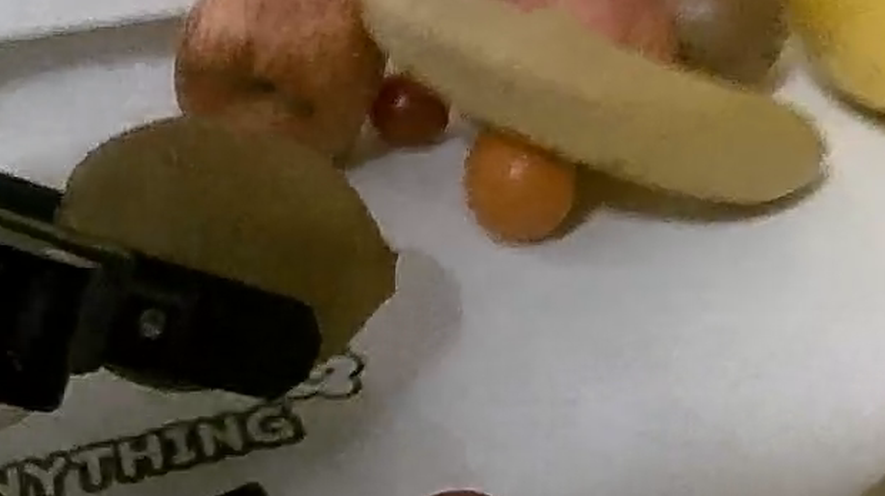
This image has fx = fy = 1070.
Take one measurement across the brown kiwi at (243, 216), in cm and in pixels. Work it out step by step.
Actual span ≈ 6.2 cm
Edges: (100, 147), (393, 289)
Span in pixels = √((393 - 100)² + (289 - 147)²) = 326 px
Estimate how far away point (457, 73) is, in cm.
26.8
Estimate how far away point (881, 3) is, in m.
0.301
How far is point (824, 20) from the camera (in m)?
0.331
